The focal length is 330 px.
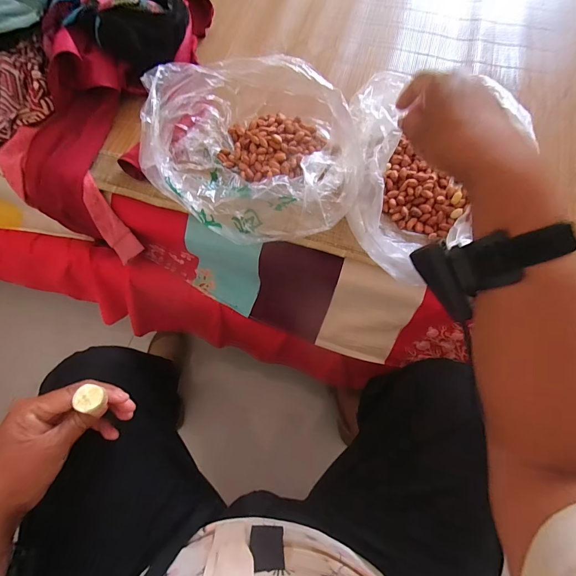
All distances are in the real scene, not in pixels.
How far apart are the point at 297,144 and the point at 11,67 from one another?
0.399 metres

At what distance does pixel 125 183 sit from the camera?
1.451 ft

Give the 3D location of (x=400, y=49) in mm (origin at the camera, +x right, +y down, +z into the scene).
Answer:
(189, -401, 548)

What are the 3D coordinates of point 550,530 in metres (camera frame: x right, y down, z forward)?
(0.144, 0.133, 0.179)

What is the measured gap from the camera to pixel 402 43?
552mm

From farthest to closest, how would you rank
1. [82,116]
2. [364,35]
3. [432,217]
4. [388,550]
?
1. [364,35]
2. [82,116]
3. [432,217]
4. [388,550]

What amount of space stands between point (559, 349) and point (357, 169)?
0.976ft

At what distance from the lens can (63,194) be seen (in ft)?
1.517

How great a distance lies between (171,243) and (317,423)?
812 mm

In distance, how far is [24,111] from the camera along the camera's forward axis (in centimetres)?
46.2

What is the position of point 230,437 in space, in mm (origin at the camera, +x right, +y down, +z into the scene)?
(-184, 482, 1050)

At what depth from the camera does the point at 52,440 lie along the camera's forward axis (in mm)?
280

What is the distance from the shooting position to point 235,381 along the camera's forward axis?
3.492 feet

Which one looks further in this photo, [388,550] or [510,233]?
[388,550]

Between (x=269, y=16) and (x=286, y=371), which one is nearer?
(x=269, y=16)

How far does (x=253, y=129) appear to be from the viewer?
1.541 feet

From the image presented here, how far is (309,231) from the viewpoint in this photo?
410mm

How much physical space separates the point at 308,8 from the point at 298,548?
81.5cm

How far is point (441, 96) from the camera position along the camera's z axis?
0.839ft

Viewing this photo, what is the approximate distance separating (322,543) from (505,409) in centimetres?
22.0

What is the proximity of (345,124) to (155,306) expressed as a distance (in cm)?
44.1

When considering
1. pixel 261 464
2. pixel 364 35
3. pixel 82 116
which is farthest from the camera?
pixel 261 464

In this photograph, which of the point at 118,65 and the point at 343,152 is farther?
the point at 118,65
